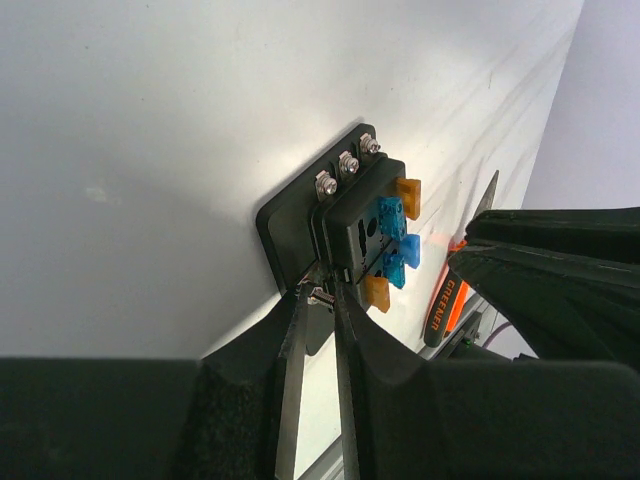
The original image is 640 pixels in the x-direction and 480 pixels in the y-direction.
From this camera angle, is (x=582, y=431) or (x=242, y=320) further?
(x=242, y=320)

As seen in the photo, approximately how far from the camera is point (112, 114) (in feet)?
0.275

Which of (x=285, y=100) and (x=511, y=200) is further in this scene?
(x=511, y=200)

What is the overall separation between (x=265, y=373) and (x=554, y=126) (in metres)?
0.667

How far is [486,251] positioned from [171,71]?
0.114m

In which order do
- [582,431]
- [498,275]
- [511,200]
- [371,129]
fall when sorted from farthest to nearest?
[511,200] > [371,129] > [498,275] > [582,431]

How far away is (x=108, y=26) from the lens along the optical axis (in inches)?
3.07

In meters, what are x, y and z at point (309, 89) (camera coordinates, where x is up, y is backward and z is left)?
(0.051, -0.132, 0.004)

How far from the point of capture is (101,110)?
82 mm

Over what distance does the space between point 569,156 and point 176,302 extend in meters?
0.657

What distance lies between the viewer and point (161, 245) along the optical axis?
104 millimetres

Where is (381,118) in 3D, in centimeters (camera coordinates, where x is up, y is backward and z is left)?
(5.5, -17.6, -2.8)

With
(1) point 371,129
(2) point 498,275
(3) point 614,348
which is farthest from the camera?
(1) point 371,129

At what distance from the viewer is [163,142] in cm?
9.5

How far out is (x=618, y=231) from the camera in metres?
0.112

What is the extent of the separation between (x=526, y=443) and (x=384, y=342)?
0.061 m

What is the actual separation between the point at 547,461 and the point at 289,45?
120 mm

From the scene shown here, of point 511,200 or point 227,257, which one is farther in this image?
point 511,200

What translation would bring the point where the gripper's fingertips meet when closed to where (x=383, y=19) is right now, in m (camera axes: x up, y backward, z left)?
(0.106, -0.004, -0.031)

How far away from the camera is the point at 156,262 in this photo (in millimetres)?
104

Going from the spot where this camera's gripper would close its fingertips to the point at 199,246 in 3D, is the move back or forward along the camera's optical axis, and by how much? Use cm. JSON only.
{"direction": "back", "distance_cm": 3.5}

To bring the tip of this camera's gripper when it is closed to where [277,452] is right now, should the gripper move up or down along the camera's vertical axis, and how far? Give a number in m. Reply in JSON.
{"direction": "down", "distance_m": 0.019}

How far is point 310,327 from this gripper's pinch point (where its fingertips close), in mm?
28

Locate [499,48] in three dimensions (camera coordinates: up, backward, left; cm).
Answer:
(14.2, -28.5, -13.2)

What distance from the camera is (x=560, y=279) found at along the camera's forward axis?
113 mm

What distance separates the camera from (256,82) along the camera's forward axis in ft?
0.369

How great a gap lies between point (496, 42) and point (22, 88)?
293 mm
